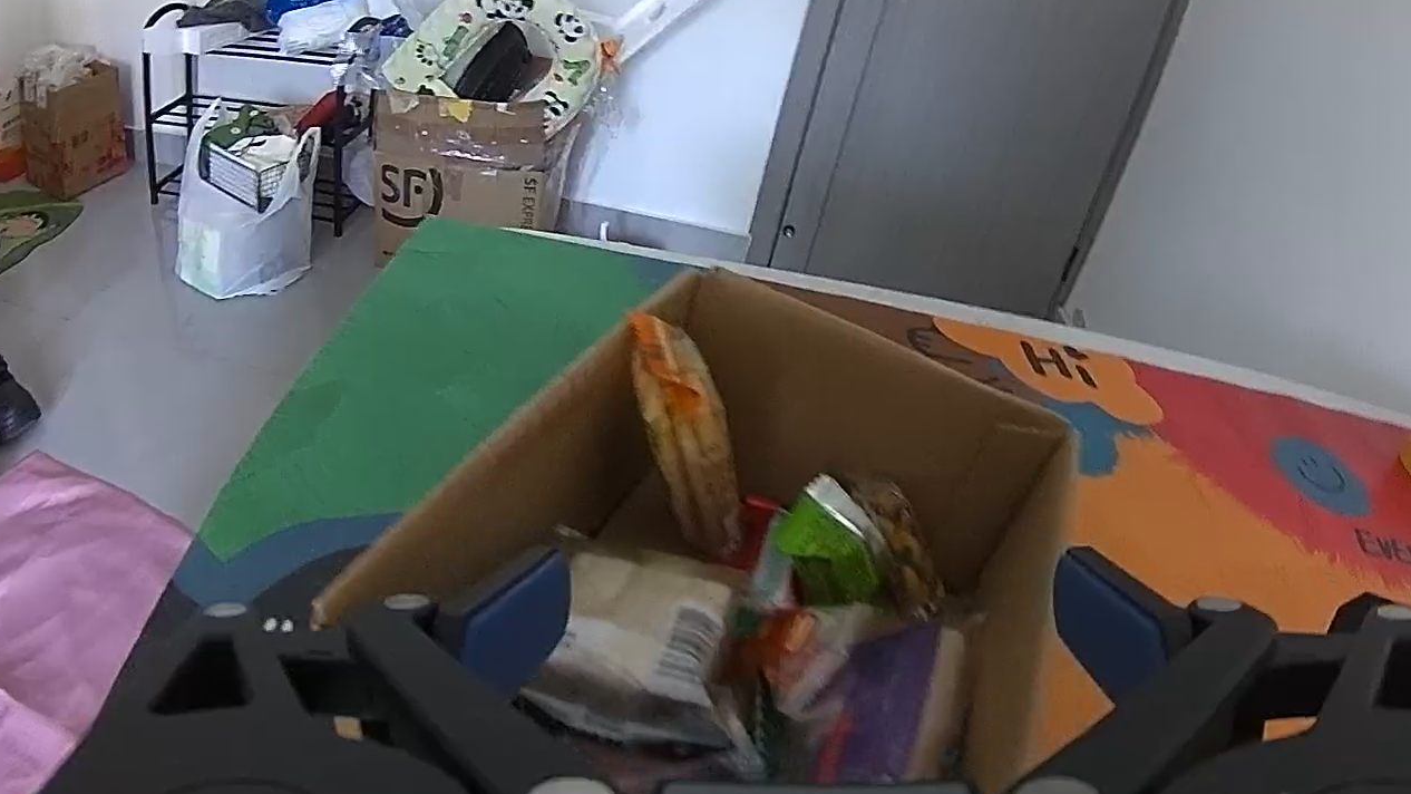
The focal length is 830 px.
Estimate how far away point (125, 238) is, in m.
1.489
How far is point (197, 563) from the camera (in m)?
0.242
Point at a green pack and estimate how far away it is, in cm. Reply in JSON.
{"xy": [825, 541], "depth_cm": 27.2}
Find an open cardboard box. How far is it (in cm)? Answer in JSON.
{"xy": [1003, 496], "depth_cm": 30.8}
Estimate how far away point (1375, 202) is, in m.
1.110
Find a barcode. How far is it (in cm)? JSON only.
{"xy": [687, 650], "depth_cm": 19.1}
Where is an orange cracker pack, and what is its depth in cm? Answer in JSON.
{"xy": [685, 441], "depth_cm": 26.0}
